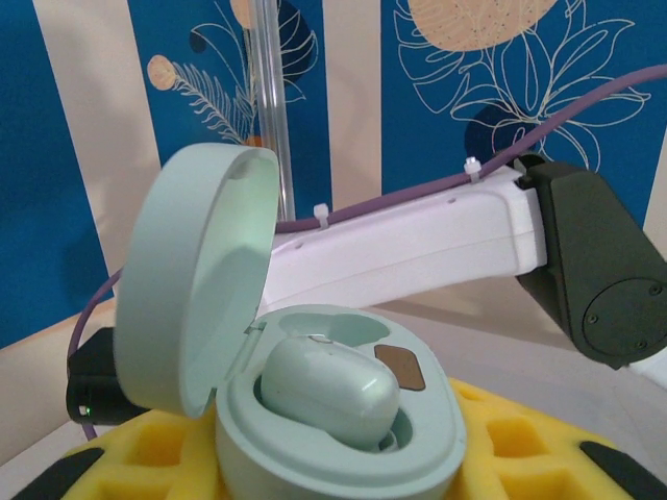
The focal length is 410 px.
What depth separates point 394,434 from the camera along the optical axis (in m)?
0.064

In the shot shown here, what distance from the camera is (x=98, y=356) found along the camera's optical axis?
0.913 feet

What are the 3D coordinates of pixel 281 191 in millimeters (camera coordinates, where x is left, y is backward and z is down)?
(113, -884, -126)

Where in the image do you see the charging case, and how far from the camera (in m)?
[314, 474], 0.051 m

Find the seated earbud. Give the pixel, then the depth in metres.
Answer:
(328, 389), 0.060 metres

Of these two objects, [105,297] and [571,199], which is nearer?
[571,199]

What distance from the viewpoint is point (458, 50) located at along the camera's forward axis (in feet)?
2.105

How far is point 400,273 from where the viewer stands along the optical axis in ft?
0.786

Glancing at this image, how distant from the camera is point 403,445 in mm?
61

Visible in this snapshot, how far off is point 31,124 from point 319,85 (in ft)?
1.555

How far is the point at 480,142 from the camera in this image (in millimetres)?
669

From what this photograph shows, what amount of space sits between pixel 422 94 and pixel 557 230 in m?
0.547

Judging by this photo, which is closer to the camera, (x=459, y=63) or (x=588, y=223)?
(x=588, y=223)

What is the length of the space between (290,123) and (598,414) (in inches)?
27.95

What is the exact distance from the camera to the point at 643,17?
0.523 metres

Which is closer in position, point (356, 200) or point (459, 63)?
point (459, 63)

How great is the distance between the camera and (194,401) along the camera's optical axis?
6.2cm

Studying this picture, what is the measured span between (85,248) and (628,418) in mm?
738

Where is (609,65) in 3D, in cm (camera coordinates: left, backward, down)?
(-37.6, -55.4, -25.2)
